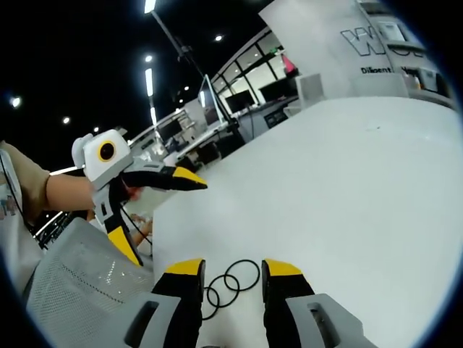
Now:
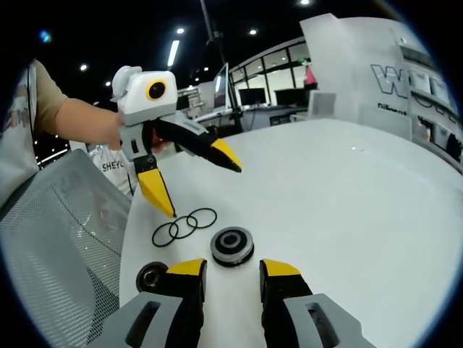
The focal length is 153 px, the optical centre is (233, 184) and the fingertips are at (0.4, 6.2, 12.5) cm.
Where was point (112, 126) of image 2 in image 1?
[88, 192]
